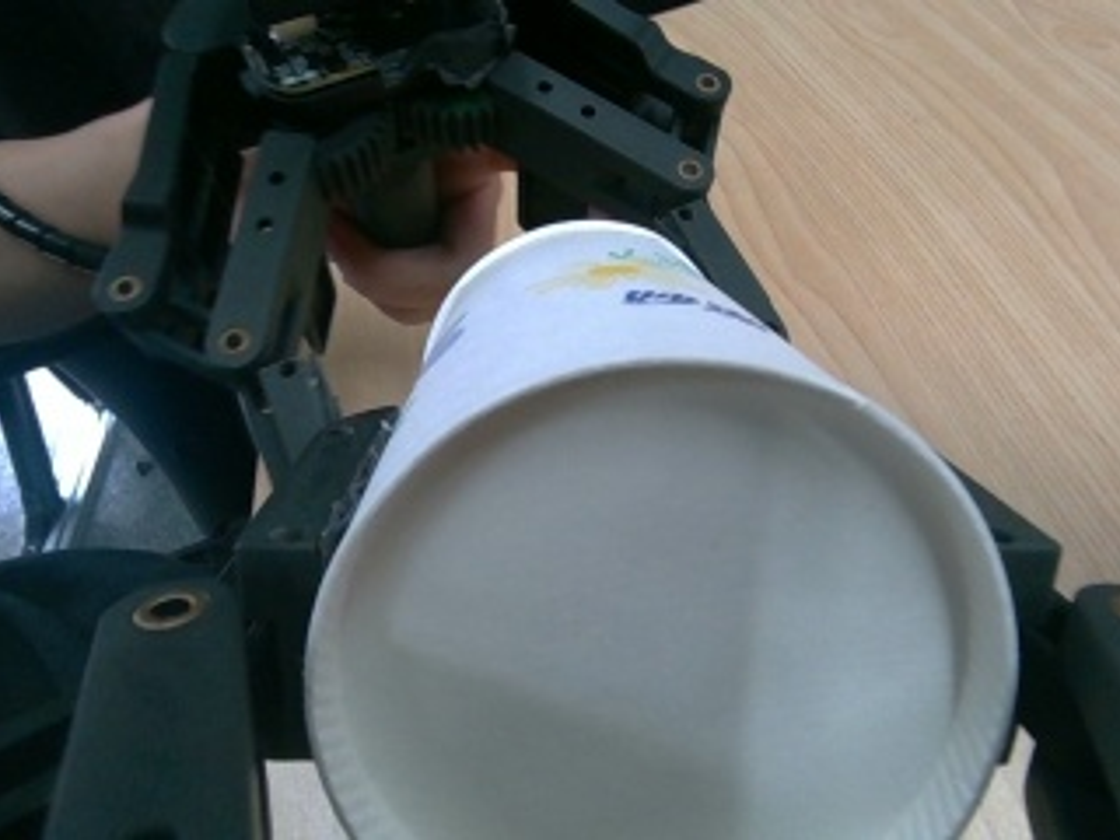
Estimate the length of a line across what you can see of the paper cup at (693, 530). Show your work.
True size ≈ 5.5 cm
Opposite edges: (351, 530), (985, 530)
Size in pixels = 985 − 351 = 634 px
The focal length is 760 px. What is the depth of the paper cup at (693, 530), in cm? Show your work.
Distance from the camera = focal length × true size / size in pixels = 760 × 5.5 / 634 = 6.6 cm
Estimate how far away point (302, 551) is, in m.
0.076
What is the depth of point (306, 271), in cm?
13.8
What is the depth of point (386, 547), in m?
0.066
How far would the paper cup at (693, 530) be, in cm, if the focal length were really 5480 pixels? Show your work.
Distance from the camera = focal length × true size / size in pixels = 5480 × 5.5 / 634 = 47.5 cm
